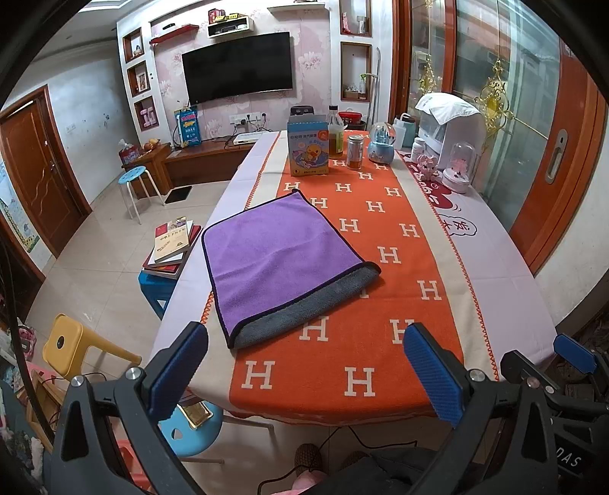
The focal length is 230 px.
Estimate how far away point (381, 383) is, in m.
0.30
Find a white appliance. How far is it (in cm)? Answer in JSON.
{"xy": [449, 121], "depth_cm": 58.6}
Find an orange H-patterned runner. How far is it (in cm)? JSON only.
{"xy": [339, 368], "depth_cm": 32.0}
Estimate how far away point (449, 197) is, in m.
0.64
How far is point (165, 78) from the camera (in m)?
1.63
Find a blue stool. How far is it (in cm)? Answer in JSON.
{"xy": [136, 172], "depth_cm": 166.9}
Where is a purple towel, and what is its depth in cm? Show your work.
Position in the image: (280, 265)
Endpoints: (214, 293), (342, 237)
Apparent span = √((342 - 214)² + (293 - 237)²) = 140 px
Real span ≈ 28.9 cm
Distance = focal length · real span / apparent span = 230 · 28.9 / 140 = 47.5 cm
